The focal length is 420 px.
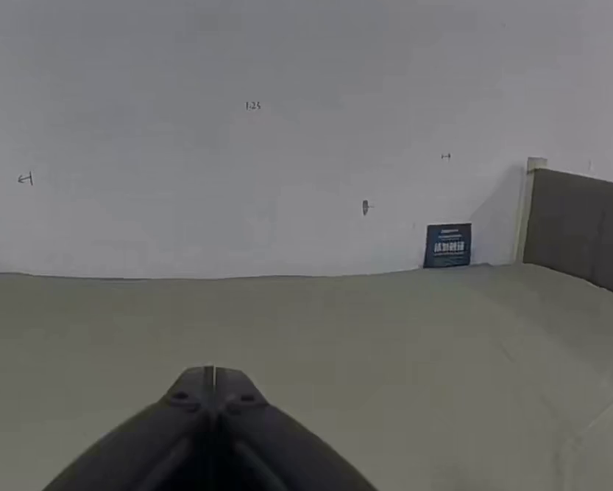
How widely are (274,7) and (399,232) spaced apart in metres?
0.750

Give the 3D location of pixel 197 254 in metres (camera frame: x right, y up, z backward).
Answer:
(-0.301, -0.028, -1.134)

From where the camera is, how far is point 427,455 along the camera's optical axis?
514 mm

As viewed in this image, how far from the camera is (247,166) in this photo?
1.105 meters

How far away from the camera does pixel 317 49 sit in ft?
3.502

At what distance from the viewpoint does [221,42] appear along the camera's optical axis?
0.999 meters

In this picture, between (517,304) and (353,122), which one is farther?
(353,122)

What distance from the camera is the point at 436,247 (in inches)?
52.16

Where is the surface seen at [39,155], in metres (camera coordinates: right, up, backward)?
(-0.720, 0.235, -0.952)

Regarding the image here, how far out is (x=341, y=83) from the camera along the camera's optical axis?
3.643 feet

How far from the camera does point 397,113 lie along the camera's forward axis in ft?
3.853

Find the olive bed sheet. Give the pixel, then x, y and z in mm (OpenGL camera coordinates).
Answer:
(45, 366), at (-428, -219, -597)

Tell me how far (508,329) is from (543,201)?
581 mm

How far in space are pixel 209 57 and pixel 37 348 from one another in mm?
820

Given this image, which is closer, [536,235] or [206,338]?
[206,338]

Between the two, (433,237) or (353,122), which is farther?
(433,237)

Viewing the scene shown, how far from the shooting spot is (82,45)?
903 millimetres

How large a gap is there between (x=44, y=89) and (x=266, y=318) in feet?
2.739
